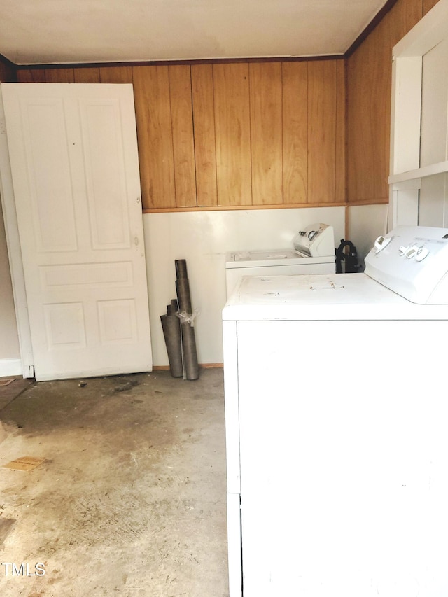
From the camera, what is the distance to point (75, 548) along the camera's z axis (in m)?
1.56

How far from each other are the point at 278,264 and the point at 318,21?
4.70 ft

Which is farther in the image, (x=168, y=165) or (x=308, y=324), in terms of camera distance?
(x=168, y=165)

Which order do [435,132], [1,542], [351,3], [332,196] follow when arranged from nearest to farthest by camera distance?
[1,542]
[435,132]
[351,3]
[332,196]

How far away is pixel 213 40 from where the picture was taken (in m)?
2.71

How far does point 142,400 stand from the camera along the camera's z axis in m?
2.81

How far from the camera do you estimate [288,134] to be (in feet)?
10.3

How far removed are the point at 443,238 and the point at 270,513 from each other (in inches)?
34.4

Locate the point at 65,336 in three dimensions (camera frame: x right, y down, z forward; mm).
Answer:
(-1169, 284, 3178)

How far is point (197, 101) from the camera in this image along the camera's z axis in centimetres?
310

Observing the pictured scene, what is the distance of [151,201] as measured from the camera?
10.6 feet

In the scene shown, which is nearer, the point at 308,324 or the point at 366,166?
the point at 308,324

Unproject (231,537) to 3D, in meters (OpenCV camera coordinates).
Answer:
(0.02, 0.66, 1.20)

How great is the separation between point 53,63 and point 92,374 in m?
2.24

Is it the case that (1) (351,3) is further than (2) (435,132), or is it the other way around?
(1) (351,3)

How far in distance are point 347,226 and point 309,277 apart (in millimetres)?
1846

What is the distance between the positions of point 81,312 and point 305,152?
6.64 ft

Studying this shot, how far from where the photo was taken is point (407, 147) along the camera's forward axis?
80.0 inches

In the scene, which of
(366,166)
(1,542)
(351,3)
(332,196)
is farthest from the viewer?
(332,196)

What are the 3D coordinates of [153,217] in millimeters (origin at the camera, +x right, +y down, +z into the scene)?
(-526, -607, 3225)

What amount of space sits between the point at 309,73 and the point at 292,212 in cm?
98

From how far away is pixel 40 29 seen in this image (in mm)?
2465

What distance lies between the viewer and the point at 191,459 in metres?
2.10
